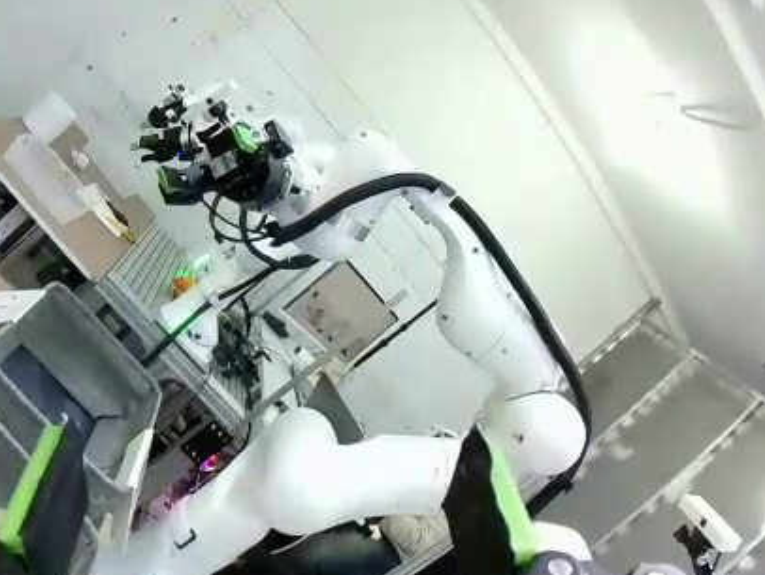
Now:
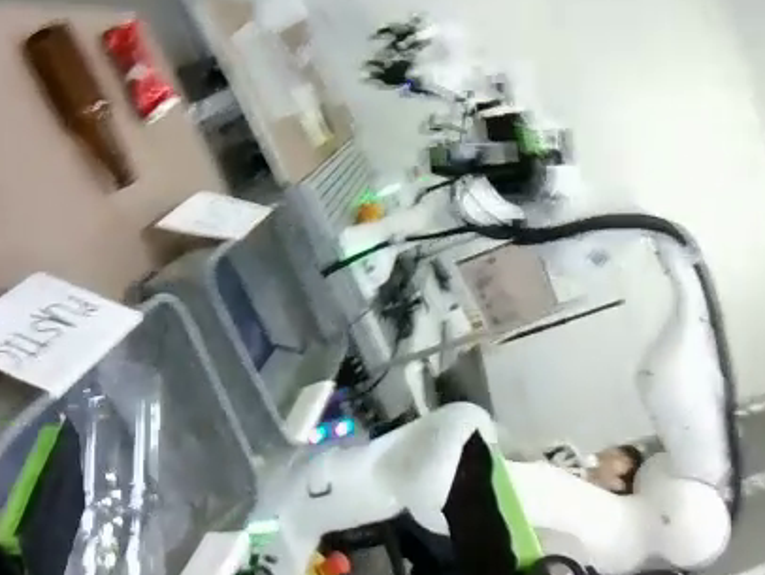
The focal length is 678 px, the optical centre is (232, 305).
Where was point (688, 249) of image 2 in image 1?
[440, 193]
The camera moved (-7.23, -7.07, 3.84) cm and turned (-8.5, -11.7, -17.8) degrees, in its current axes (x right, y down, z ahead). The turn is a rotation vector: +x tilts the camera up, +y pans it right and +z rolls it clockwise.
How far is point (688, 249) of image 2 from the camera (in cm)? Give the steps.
Match in image 1: (440, 193)
Lens distortion: too large to triangulate
Estimated depth ≈ 62.9 cm
